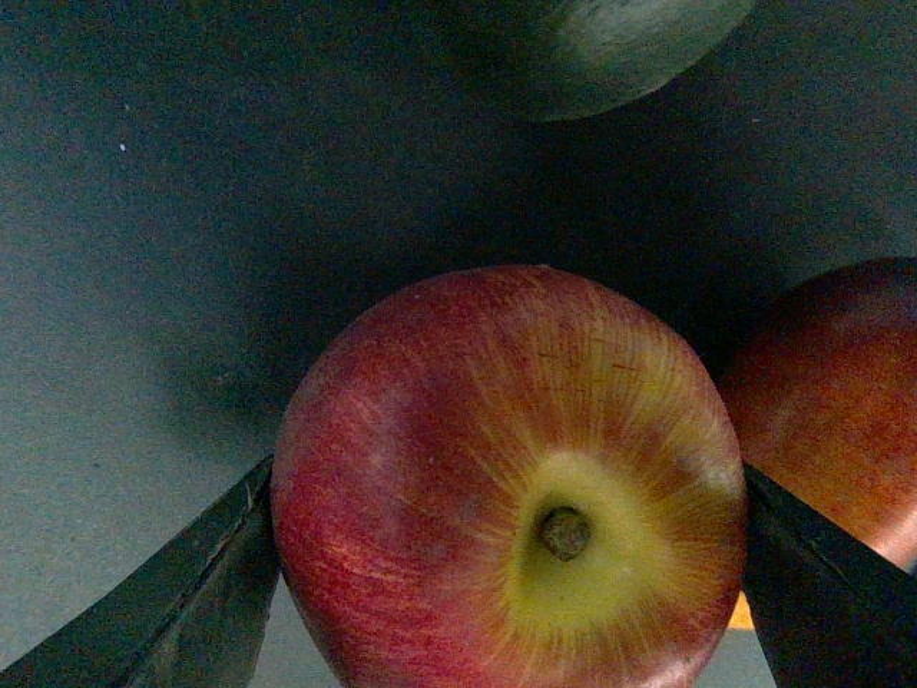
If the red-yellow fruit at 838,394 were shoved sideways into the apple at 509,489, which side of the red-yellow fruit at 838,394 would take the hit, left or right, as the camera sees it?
Left
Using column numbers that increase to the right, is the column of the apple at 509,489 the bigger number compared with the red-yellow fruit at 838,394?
No
